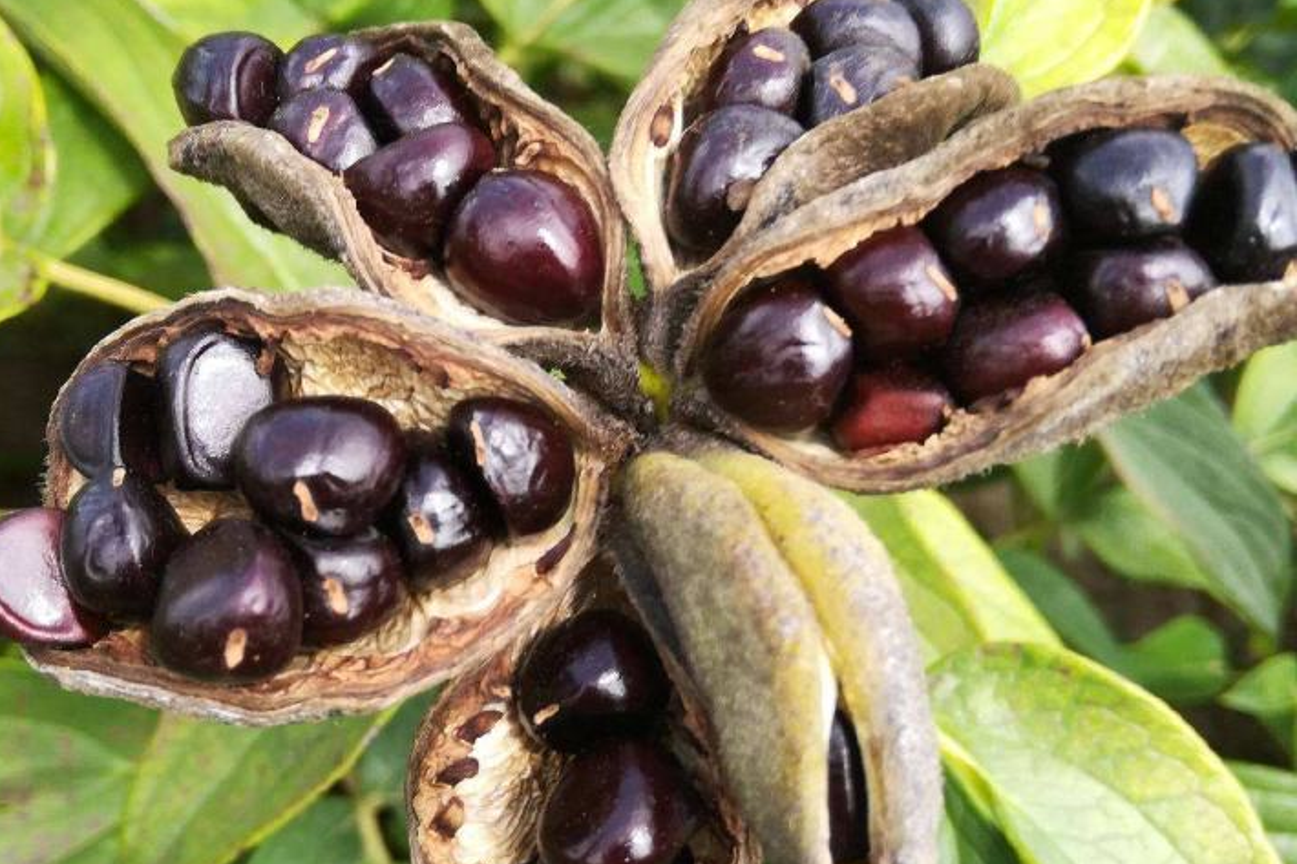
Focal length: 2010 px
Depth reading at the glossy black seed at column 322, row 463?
10.6 centimetres.

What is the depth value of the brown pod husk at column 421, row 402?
11.8 centimetres.

